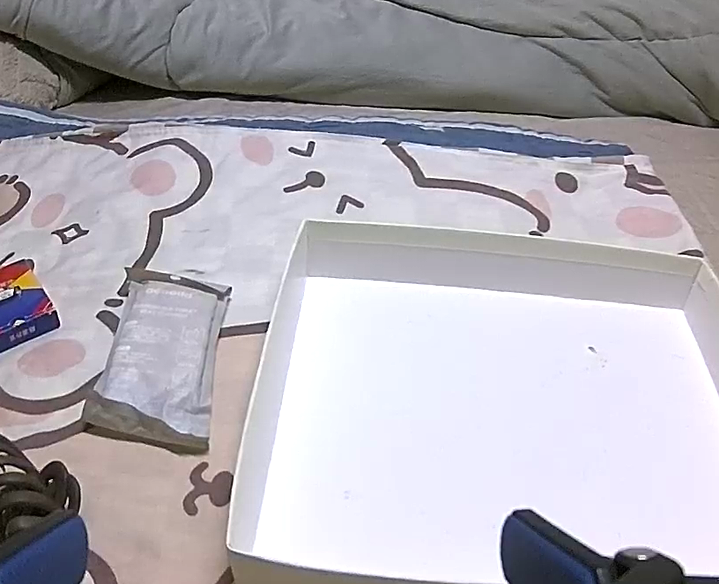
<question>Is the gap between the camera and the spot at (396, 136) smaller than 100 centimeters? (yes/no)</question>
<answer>Yes.</answer>
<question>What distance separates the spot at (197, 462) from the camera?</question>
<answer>35.8 centimeters.</answer>
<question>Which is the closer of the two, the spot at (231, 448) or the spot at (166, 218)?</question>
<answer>The spot at (231, 448).</answer>
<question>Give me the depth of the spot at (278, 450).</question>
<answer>36.9 centimeters.</answer>
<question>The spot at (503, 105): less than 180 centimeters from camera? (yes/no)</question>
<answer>Yes.</answer>
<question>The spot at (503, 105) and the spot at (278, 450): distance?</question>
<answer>57.8 centimeters.</answer>
